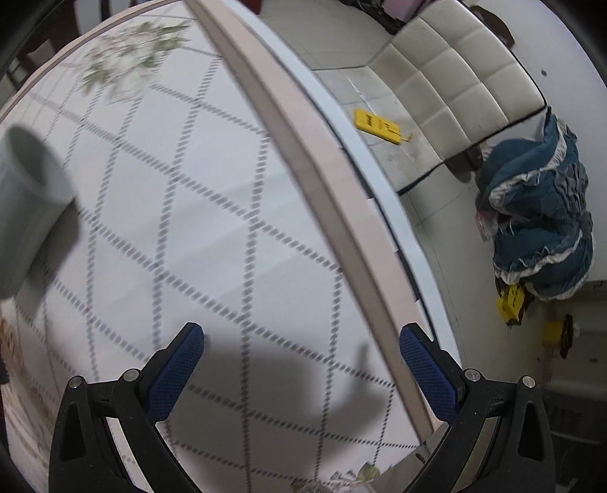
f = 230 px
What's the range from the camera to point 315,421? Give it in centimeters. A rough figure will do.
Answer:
About 14cm.
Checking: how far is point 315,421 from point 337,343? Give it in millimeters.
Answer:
It's about 65mm.
